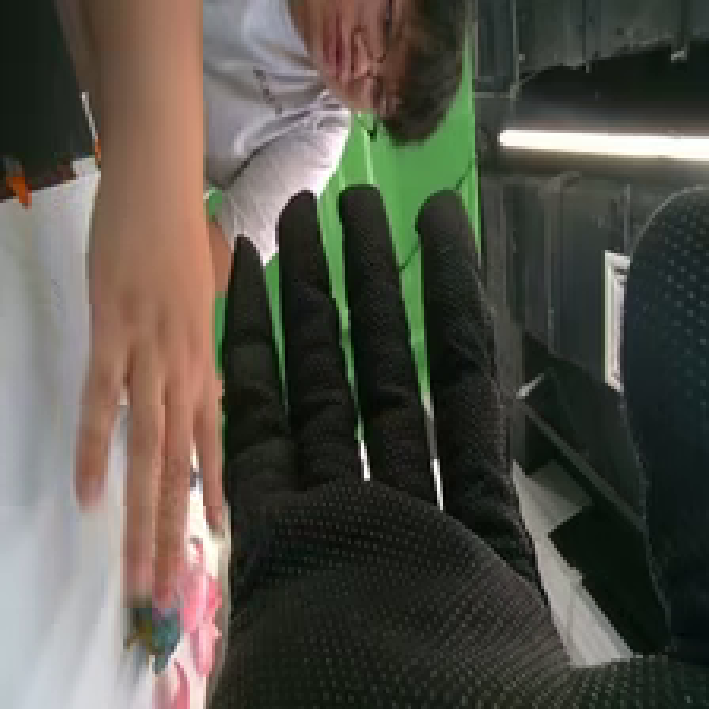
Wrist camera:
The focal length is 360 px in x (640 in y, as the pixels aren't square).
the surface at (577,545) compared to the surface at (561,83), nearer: the surface at (561,83)
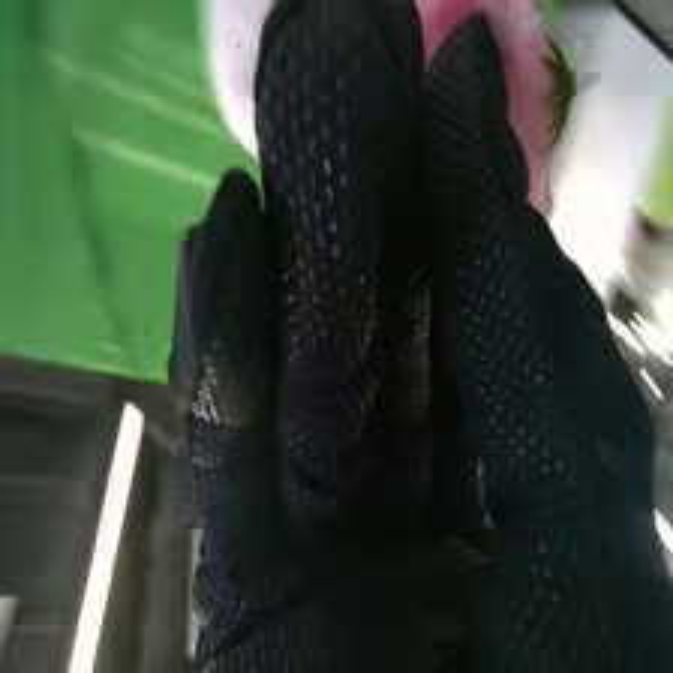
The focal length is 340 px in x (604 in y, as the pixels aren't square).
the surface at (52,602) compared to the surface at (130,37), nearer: the surface at (130,37)
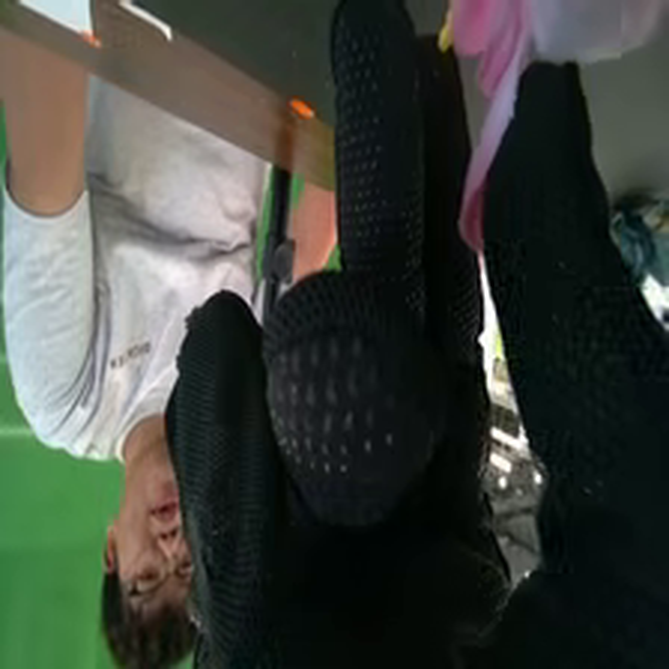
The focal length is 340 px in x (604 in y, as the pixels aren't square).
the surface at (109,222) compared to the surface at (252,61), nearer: the surface at (252,61)
